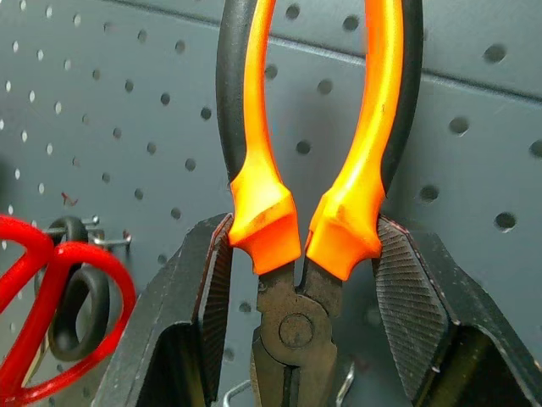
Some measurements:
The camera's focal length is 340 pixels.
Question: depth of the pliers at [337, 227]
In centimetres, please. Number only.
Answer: 8.4

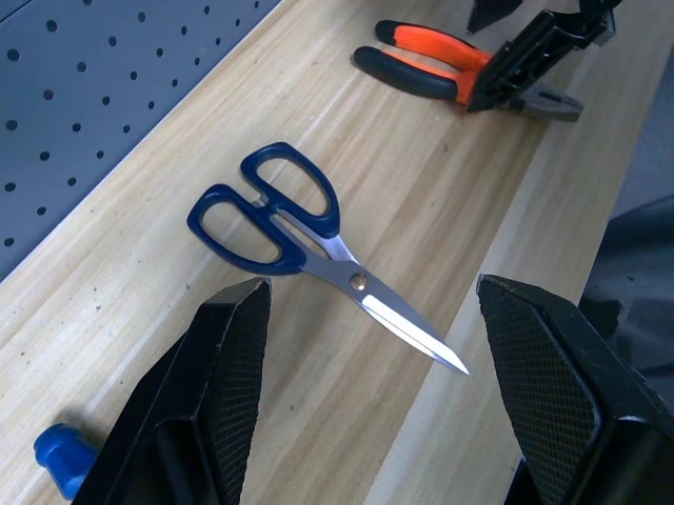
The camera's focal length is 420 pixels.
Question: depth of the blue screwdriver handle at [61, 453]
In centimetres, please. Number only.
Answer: 17.7

